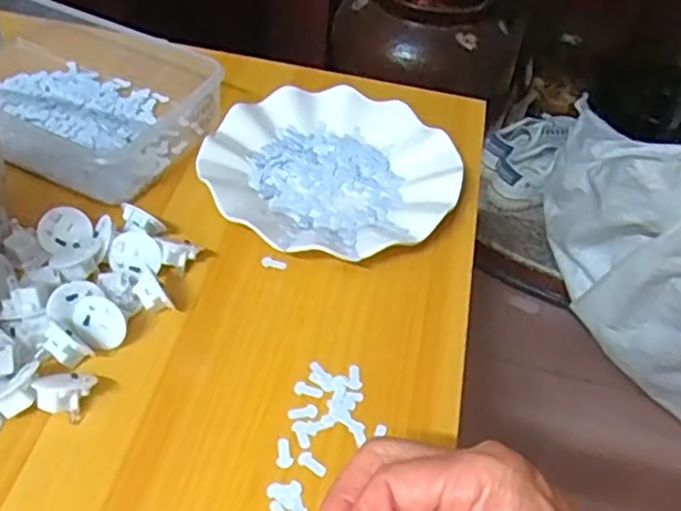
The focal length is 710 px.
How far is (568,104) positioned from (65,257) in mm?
1178

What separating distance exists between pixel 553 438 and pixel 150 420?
76.7cm

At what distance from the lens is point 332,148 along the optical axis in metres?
0.560

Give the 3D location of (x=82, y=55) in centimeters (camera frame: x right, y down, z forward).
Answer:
(-23.1, -17.9, 63.4)

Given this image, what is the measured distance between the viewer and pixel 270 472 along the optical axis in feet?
1.228

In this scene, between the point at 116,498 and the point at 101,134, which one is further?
the point at 101,134

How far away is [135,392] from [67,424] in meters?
0.039

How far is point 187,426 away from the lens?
0.388 metres

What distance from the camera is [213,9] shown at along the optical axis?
1.303 metres

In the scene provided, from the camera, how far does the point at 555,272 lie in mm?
1135

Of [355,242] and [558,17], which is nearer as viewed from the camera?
[355,242]

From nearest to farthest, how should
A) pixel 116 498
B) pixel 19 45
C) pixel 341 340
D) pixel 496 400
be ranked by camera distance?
pixel 116 498, pixel 341 340, pixel 19 45, pixel 496 400

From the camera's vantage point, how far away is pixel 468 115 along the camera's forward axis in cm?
61.3

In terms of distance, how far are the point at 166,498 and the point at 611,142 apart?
0.942 m

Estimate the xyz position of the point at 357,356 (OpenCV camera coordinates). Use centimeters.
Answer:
(1.0, 6.2, 43.2)

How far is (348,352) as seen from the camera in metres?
0.434

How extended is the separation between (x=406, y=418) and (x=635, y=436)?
2.428 ft

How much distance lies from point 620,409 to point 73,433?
875mm

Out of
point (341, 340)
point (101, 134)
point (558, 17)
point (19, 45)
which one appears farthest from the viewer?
point (558, 17)

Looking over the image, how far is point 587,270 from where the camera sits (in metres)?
1.067

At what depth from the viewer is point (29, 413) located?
1.262 ft

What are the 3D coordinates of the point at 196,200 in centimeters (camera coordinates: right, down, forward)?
(-10.4, -3.9, 51.1)

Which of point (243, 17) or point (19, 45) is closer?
point (19, 45)
